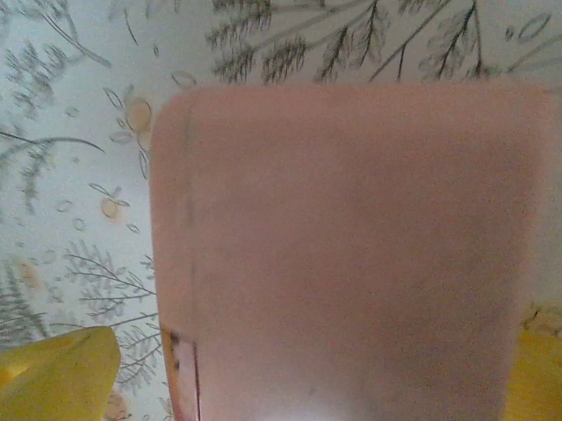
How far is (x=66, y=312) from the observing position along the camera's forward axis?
0.172 m

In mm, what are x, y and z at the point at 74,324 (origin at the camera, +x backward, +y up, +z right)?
(-171, -58, -106)

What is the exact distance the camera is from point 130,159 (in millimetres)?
133

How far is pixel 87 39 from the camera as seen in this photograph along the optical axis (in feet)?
0.420

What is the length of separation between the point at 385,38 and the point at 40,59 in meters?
0.138

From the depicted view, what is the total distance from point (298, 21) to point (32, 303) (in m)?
0.193

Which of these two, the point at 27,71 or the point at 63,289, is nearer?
the point at 27,71

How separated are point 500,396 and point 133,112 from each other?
0.462ft

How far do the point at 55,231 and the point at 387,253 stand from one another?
0.514 feet

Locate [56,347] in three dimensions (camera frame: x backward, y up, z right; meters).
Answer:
(-0.077, -0.031, -0.051)

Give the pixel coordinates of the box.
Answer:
[351, 238]

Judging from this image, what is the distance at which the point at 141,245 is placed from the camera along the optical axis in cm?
14.1

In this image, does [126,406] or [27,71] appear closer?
[27,71]

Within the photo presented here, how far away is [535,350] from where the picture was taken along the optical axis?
0.234ft

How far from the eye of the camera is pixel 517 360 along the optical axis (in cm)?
7.1

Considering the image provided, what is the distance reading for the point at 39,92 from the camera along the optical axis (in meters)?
0.144

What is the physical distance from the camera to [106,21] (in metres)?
0.123

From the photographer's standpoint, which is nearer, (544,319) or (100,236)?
(544,319)
